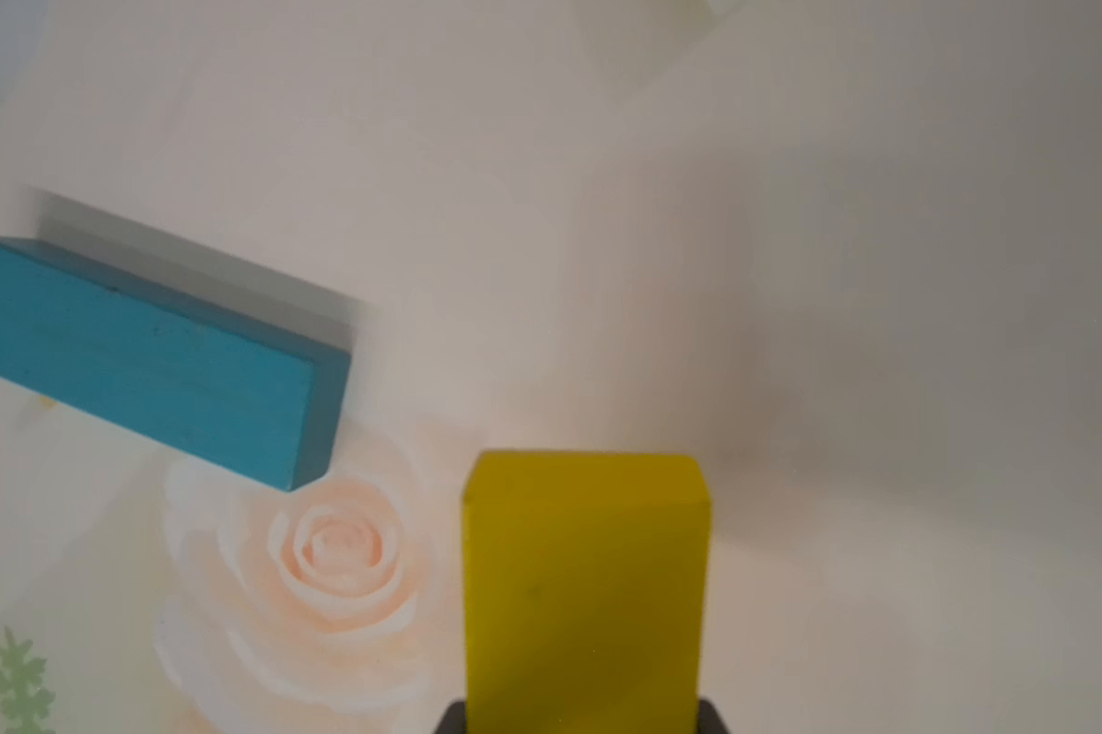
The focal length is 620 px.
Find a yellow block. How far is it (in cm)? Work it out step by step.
Pixel: (584, 530)
Endpoints: (467, 674), (697, 674)
Apparent span = 697 - 467 = 230 px
Actual span ≈ 2.8 cm
Distance = focal length * actual span / apparent span = 620 * 2.8 / 230 = 7.5 cm
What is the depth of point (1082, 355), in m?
0.122
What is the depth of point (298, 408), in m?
0.136
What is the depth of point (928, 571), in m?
0.132
